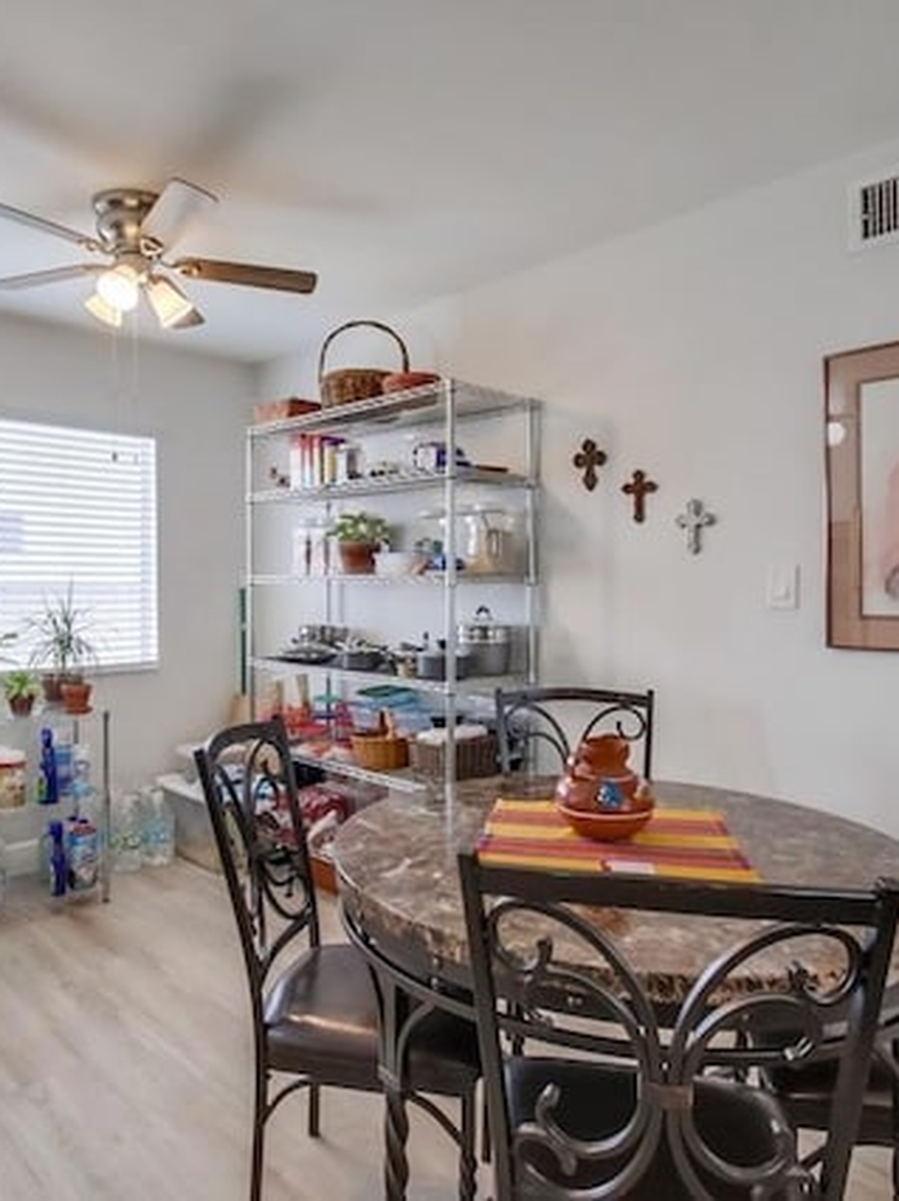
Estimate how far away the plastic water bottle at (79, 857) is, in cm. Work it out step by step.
Opposite edges: (80, 817), (85, 896)
Real size ≈ 32.7 cm
Apparent size = √((85 − 80)² + (896 − 817)²) = 79 px
Focal length ≈ 860 px
Depth = focal length × real size / apparent size = 860 × 32.7 / 79 = 356.0 cm
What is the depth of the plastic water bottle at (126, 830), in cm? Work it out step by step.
Opposite edges: (127, 789), (127, 871)
Real size ≈ 38.1 cm
Apparent size = 871 − 789 = 82 px
Depth = focal length × real size / apparent size = 860 × 38.1 / 82 = 399.6 cm
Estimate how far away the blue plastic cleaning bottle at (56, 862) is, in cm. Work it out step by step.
Opposite edges: (52, 819), (60, 898)
Real size ≈ 32.8 cm
Apparent size = √((60 − 52)² + (898 − 819)²) = 79 px
Depth = focal length × real size / apparent size = 860 × 32.8 / 79 = 357.1 cm
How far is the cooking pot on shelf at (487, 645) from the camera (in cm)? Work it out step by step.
Opposite edges: (483, 604), (483, 676)
Real size ≈ 26.4 cm
Apparent size = 676 − 604 = 72 px
Depth = focal length × real size / apparent size = 860 × 26.4 / 72 = 315.3 cm
